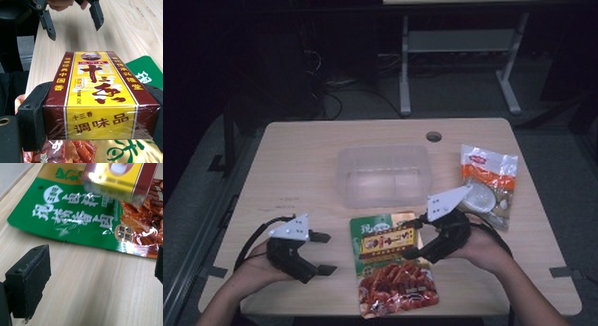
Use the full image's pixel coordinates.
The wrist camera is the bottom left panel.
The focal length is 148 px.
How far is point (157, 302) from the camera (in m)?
0.151
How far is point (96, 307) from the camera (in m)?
0.142
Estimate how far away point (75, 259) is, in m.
0.166
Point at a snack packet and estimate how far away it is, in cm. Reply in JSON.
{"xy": [89, 217], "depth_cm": 18.3}
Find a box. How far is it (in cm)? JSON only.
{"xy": [117, 179], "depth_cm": 11.9}
